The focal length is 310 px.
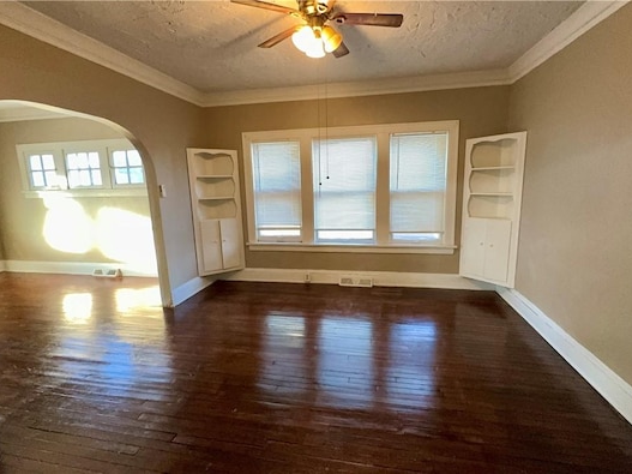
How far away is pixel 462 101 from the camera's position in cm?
372

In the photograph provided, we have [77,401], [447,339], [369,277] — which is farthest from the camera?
[369,277]

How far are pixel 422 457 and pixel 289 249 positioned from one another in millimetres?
3233

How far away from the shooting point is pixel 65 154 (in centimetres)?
505

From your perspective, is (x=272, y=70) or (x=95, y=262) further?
(x=95, y=262)

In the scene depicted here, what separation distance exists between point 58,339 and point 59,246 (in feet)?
10.2

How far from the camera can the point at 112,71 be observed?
2.94 meters

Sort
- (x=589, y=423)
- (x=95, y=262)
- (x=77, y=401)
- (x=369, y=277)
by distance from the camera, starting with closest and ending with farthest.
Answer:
1. (x=589, y=423)
2. (x=77, y=401)
3. (x=369, y=277)
4. (x=95, y=262)

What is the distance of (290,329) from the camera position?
10.2 ft

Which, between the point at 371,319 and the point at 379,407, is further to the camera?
the point at 371,319

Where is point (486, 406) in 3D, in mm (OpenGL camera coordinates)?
(1108, -1096, -1974)

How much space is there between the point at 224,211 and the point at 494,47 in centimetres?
376

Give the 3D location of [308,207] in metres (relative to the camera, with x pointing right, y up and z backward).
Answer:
(-0.09, 0.43, -4.37)

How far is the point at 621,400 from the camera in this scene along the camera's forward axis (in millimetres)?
1872

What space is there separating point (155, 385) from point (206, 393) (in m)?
0.42

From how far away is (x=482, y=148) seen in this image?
3725 mm

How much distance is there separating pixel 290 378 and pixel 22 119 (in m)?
6.09

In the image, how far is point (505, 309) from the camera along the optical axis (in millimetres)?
3457

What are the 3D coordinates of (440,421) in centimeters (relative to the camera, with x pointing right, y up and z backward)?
(76, -112, -186)

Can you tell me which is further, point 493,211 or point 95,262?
point 95,262

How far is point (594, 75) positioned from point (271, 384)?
3.21m

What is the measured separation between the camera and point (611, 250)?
1.99m

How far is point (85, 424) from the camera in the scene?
6.37ft
